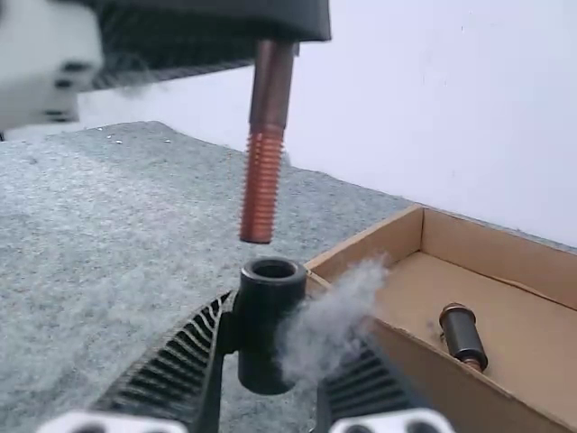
Q: At what distance from the camera does point (243, 324) appear in inches? Digits only.
A: 4.7
Q: What depth does the camera see point (529, 282) at in inches? Digits only.
A: 11.4
Q: Say whether point (288, 274) sits closer to the lens than point (528, 395) does. True or false?
A: true
Q: Range to point (433, 231) in inches? Digits only.
A: 12.8
Q: how much further is point (79, 134) than point (502, 53) from the cam
Use inches. Digits only.
A: 9.0
